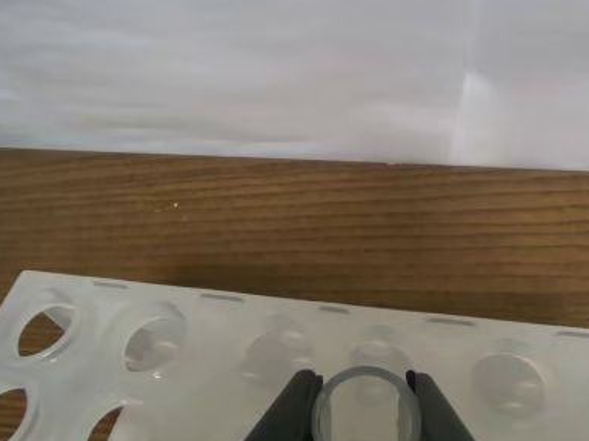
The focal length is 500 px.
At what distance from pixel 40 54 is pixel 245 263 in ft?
0.480

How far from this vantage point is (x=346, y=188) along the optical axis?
0.275 meters

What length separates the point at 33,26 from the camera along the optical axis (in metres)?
0.261

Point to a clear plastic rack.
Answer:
[186, 369]

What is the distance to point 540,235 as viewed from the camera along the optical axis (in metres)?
0.240

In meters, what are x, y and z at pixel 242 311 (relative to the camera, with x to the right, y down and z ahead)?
(-0.013, 0.024, 0.135)

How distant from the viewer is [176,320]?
0.138 m

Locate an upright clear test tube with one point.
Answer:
(365, 424)

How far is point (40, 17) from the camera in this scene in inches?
10.07

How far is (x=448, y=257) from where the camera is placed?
0.784 ft

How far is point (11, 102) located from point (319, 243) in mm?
192

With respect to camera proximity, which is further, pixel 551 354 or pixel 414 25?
pixel 414 25

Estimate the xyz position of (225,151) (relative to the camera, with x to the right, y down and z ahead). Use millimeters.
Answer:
(-39, -40, 302)

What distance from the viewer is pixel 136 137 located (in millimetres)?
309

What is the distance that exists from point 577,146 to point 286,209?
15.7 cm

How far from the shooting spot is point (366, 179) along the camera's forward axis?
0.277m

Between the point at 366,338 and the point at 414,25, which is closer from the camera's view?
the point at 366,338

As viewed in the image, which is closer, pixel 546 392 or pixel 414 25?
pixel 546 392

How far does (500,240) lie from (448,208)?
0.032 meters
